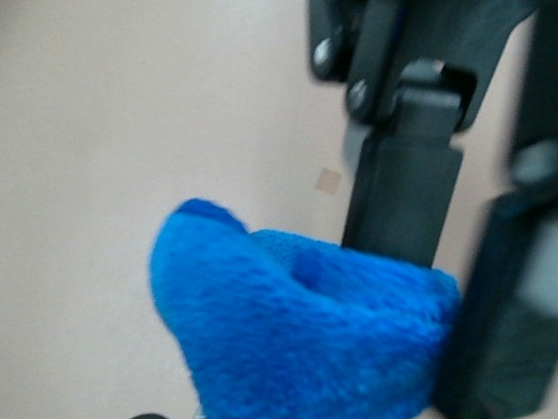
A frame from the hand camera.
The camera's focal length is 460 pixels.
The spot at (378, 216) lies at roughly 4.7 inches from the camera.
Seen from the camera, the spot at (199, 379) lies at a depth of 3.1 inches.
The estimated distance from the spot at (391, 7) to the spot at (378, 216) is 2.0 inches.
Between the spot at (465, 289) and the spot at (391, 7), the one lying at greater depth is the spot at (391, 7).
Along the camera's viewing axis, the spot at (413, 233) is 4.8 inches out.
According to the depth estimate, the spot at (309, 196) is 20.2 inches from the camera.
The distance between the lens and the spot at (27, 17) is 22.3 inches.
